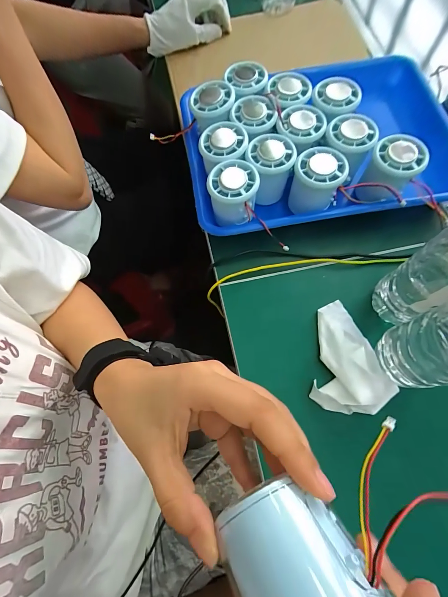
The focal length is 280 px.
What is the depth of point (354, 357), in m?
0.28
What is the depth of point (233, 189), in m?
0.30
